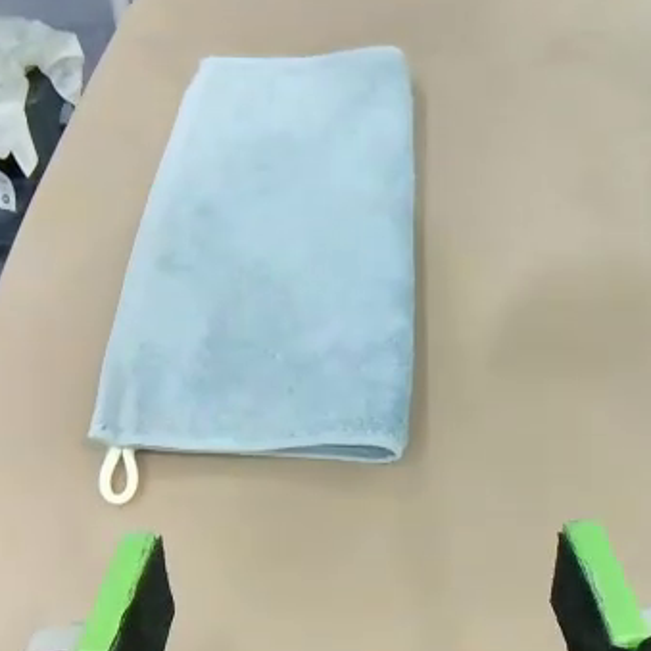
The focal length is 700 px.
Query: Where in the image can you see a pale cloth?
Result: column 0, row 73
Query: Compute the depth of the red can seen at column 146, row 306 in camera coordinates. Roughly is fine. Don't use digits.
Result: No red can in this image.
